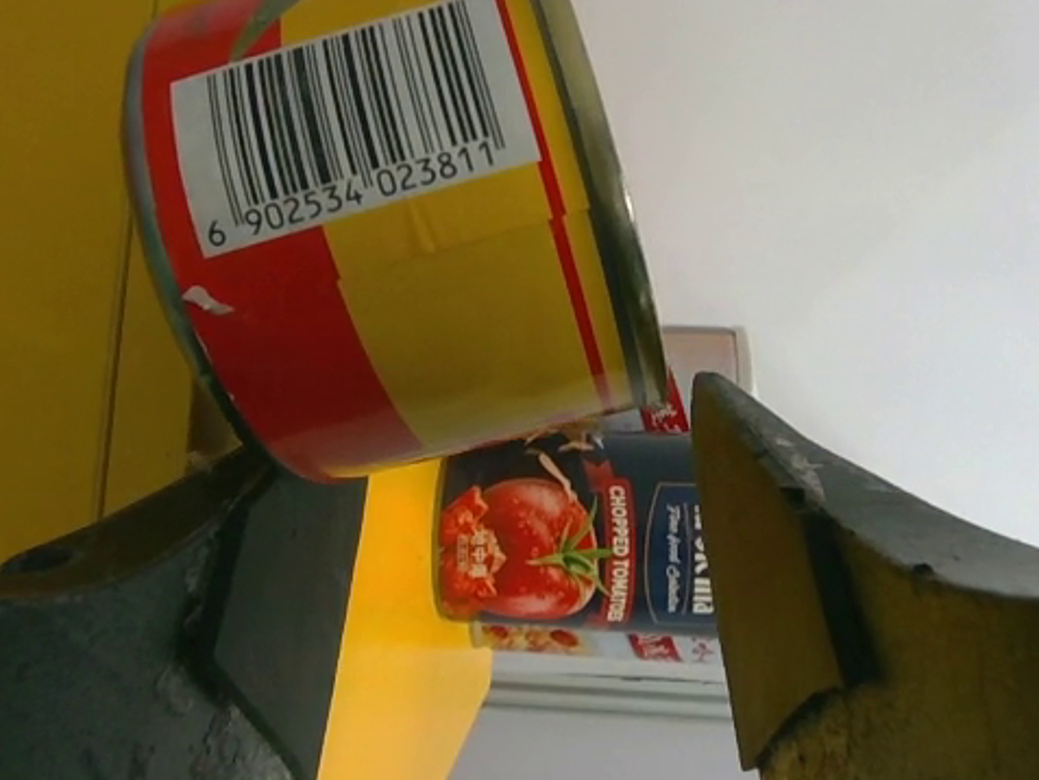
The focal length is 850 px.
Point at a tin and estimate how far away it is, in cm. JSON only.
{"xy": [384, 216], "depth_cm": 8.6}
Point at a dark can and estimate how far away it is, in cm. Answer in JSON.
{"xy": [567, 528], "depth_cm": 28.7}
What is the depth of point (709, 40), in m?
0.412
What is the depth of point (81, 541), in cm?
8.1
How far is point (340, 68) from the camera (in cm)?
8.8
